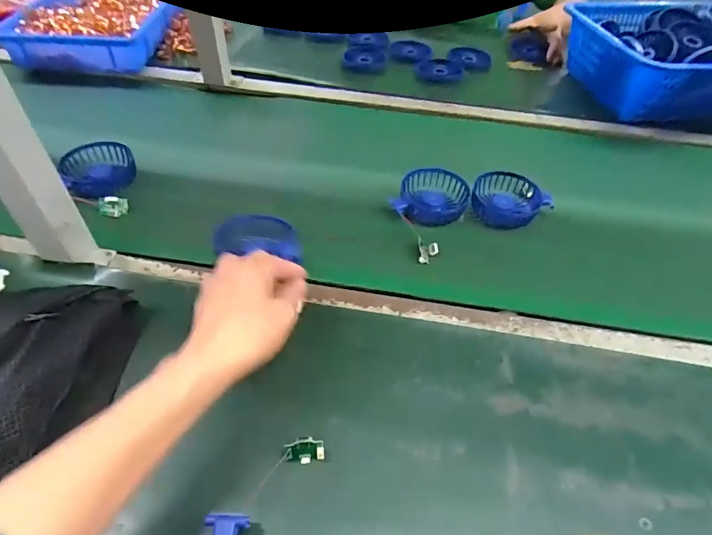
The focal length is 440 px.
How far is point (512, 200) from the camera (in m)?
0.578
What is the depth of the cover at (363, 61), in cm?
86.1
